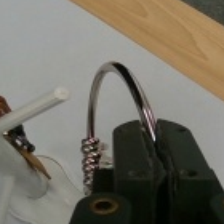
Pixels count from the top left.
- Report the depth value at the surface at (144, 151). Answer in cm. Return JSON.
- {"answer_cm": 9.5}
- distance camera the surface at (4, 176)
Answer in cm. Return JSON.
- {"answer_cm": 22.0}
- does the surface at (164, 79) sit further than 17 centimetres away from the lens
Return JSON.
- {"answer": true}
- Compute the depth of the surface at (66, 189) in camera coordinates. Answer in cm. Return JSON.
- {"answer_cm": 28.6}
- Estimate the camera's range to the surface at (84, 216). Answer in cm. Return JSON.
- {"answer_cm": 6.9}
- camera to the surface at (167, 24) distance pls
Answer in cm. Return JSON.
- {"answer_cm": 38.7}
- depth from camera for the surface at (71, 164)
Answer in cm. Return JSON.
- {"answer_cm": 30.8}
